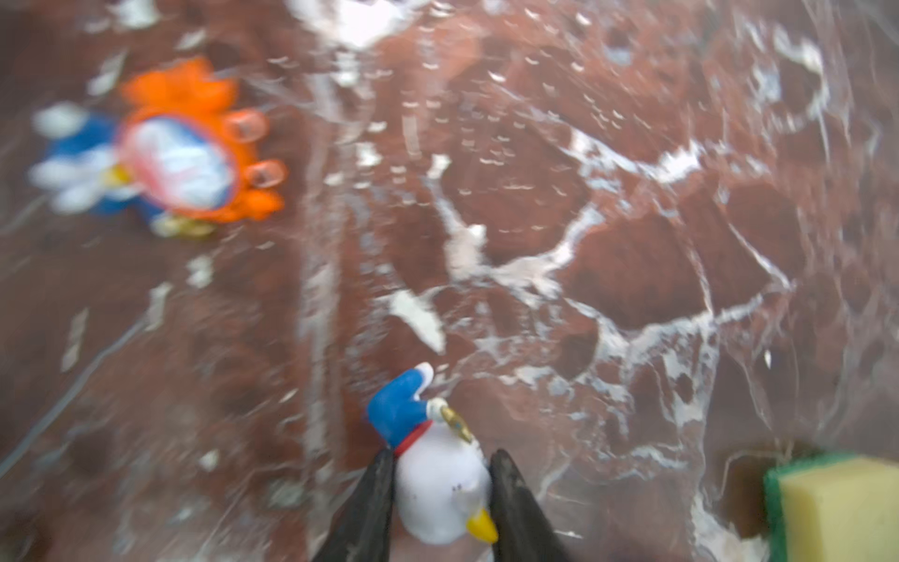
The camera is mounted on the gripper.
If a curtain were drawn across the photo starting from the right edge, would the orange-capped figurine at <185, 141> be hidden before the centre is?
no

If this photo were mirrored by mistake, on which side of the white-headed blue figurine at <441, 465> would the orange-capped figurine at <185, 141> appear, left or right?
right

